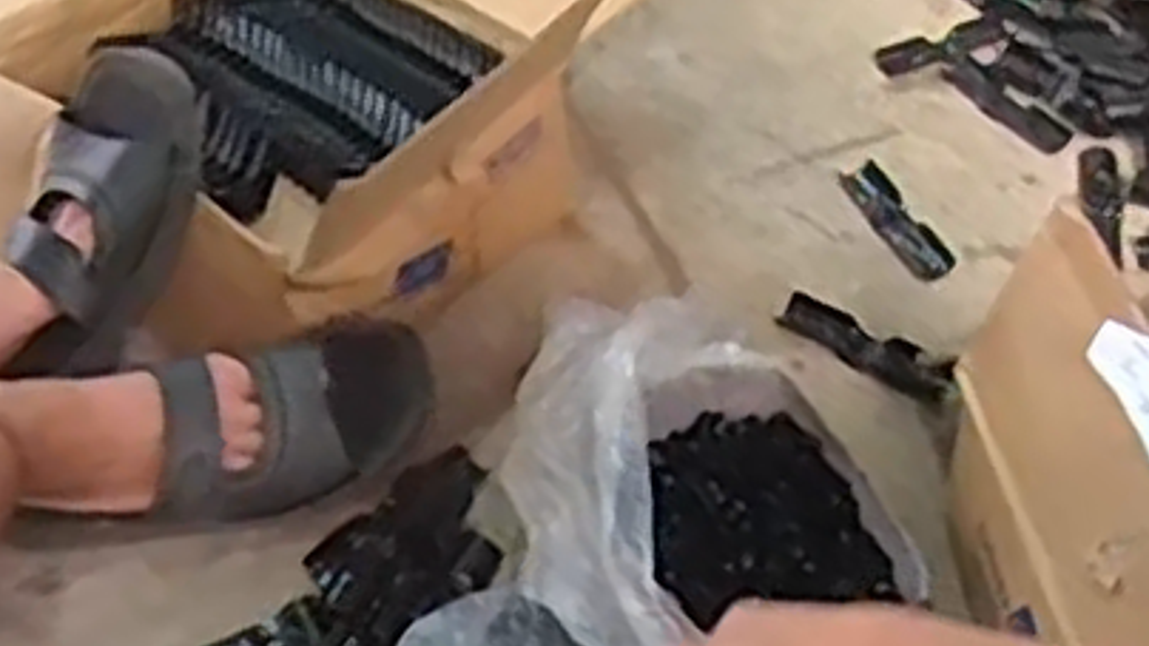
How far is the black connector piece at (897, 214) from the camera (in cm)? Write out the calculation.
Edges: (852, 169), (944, 278)
True span ~ 10.8 cm
Apparent span = sqrt((944 - 852)**2 + (278 - 169)**2) = 143 px
Focal length ~ 1660 px
Distance from the camera = focal length * true span / apparent span = 1660 * 10.8 / 143 = 125.4 cm
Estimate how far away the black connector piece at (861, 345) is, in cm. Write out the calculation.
Edges: (780, 312), (953, 388)
True span ~ 13.1 cm
Apparent span = sqrt((953 - 780)**2 + (388 - 312)**2) = 189 px
Distance from the camera = focal length * true span / apparent span = 1660 * 13.1 / 189 = 115.1 cm
